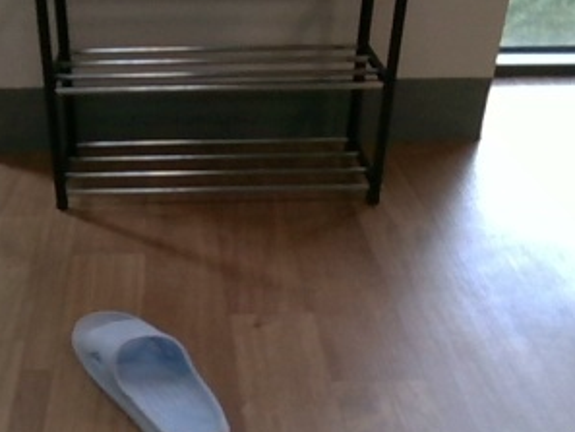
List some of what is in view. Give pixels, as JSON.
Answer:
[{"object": "shoe rack", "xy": [213, 57]}]

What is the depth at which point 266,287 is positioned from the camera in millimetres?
1060

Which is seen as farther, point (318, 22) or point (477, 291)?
point (318, 22)

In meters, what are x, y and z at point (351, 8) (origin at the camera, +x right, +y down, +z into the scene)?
(0.102, -0.346, 1.355)

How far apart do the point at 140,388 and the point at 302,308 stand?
0.921 feet

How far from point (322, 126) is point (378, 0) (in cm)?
24.1

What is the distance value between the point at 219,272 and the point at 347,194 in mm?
343

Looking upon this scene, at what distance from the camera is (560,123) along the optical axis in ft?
5.556

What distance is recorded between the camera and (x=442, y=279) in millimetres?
1115

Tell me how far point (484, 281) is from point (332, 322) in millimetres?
249

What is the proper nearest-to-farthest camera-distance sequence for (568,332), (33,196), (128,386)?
(128,386)
(568,332)
(33,196)

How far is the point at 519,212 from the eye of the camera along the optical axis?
1323 millimetres

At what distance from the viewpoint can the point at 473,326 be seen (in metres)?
1.016

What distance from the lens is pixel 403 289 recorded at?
3.548ft

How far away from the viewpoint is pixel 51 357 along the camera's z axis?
34.82 inches

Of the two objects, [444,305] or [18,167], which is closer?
[444,305]

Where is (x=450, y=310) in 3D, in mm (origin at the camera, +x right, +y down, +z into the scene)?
(210, 126, 1045)

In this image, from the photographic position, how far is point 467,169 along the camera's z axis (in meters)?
1.466
